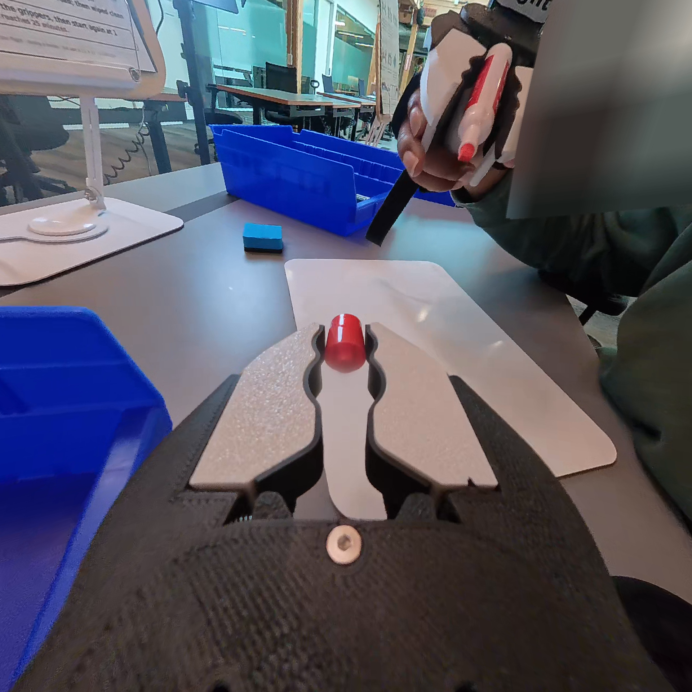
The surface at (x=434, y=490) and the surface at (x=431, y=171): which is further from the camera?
surface at (x=431, y=171)

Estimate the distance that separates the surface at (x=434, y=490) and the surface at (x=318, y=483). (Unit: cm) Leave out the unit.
13.2

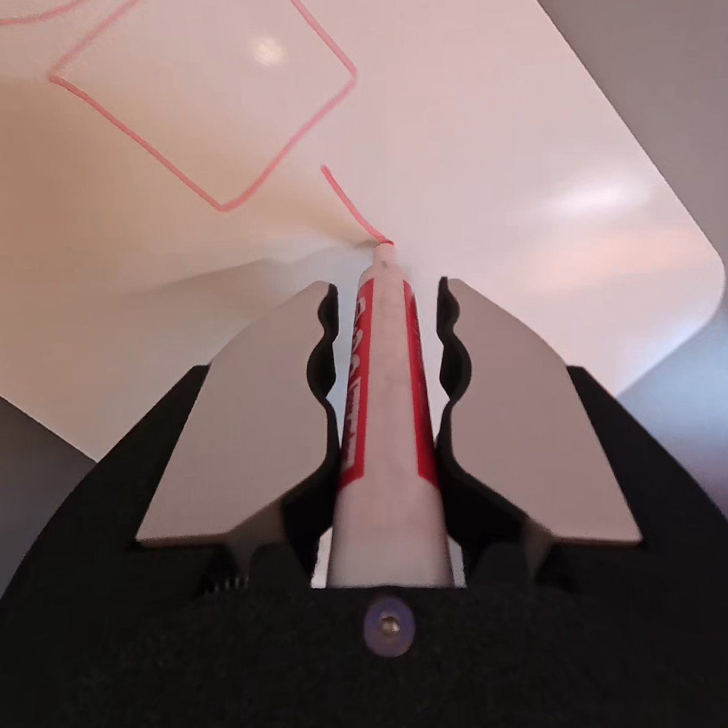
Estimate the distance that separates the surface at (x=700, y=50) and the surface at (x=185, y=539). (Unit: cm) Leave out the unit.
20.0

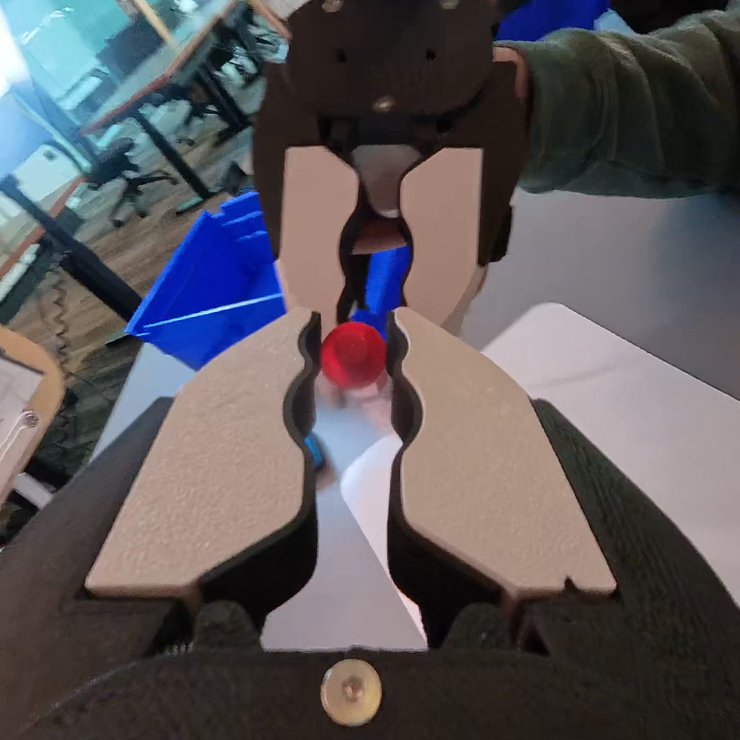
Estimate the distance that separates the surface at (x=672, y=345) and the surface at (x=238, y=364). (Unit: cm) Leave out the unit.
32.7

